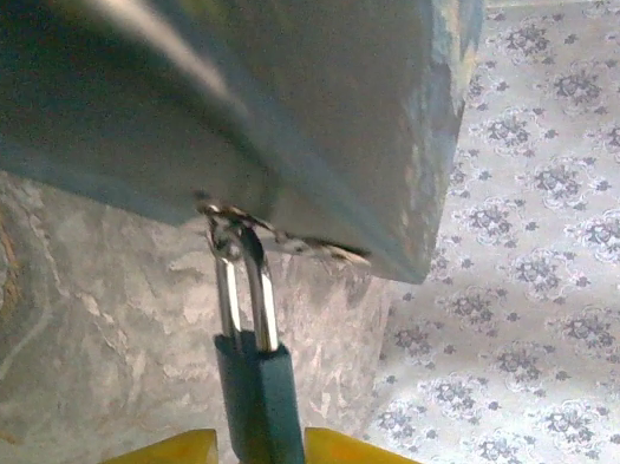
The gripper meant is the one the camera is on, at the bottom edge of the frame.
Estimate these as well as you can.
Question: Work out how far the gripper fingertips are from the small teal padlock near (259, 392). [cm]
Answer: 1.8 centimeters.

